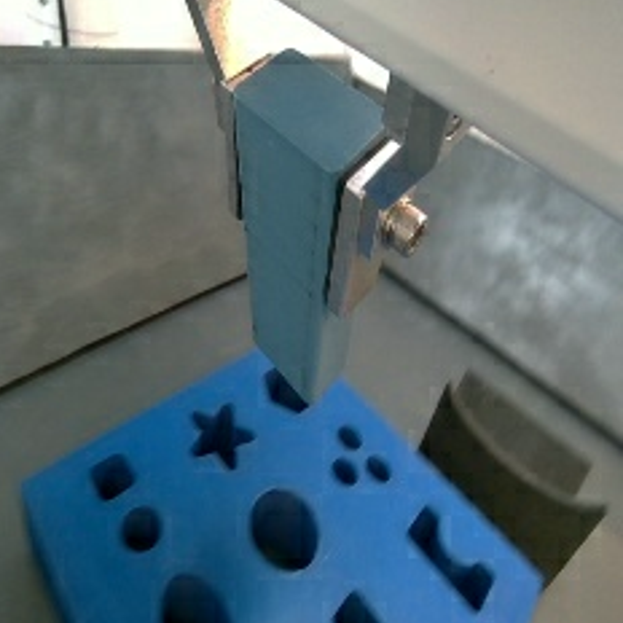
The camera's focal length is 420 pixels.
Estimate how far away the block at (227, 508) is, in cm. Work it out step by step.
True size ≈ 28.4 cm
Opposite edges: (25, 508), (473, 508)
Size in the image = 473 - 25 = 448 px
Depth = focal length × true size / size in the image = 420 × 28.4 / 448 = 26.6 cm
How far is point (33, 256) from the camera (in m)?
0.354
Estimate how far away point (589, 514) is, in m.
0.290
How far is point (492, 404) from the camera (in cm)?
41.3
